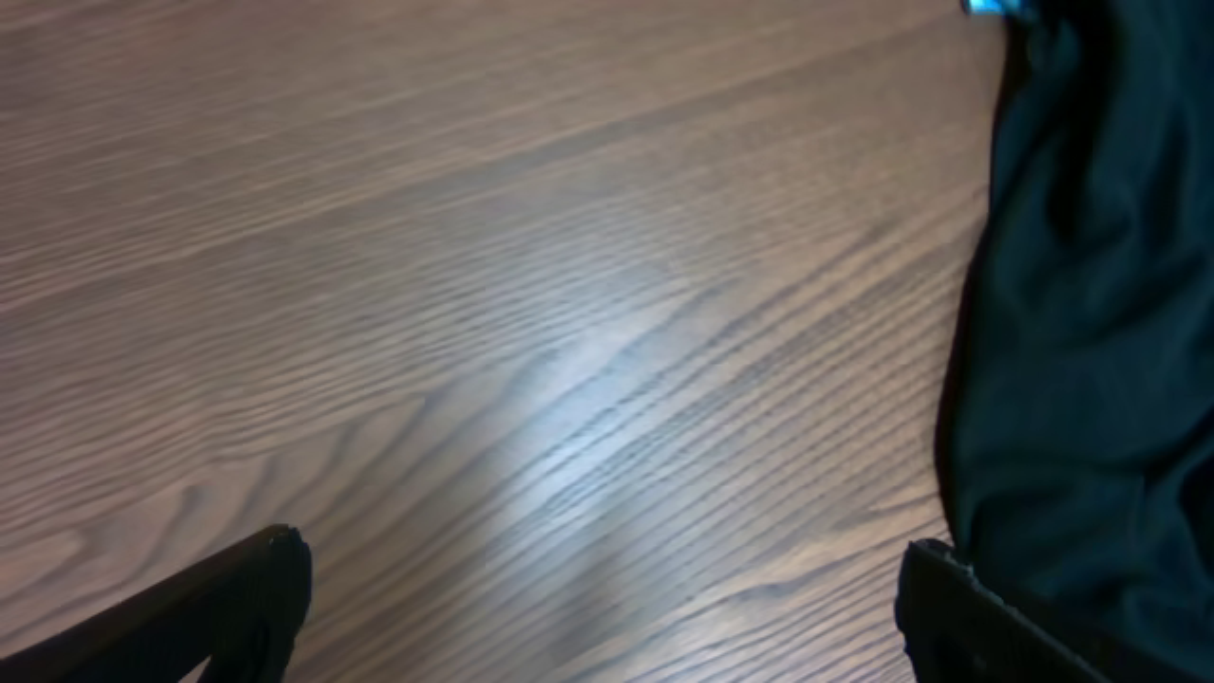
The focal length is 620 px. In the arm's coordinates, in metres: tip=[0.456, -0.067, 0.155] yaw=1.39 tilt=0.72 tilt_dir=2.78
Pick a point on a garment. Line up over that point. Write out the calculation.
Garment: pixel (1076, 406)
Going straight down, the gripper lands at: (542, 522)
Error right in the image ≈ 0.251 m
Error up in the image ≈ 0.055 m
Image right, in the arm's axes = (cos(yaw), sin(yaw)) = (cos(1.39), sin(1.39)) = (0.180, 0.984)
Image up, in the arm's axes = (-sin(yaw), cos(yaw)) = (-0.984, 0.180)
Move = error right × image right + error up × image up = 0.251 × (0.180, 0.984) + 0.055 × (-0.984, 0.180) = (-0.009, 0.257) m
New position = tip + move = (0.456, -0.067) + (-0.009, 0.257) = (0.447, 0.190) m
Length of the move = √((-0.009)² + 0.257²) = 0.257 m
Lined up before the move (within 0.02 m)? 0.257 ≥ 0.02, so no
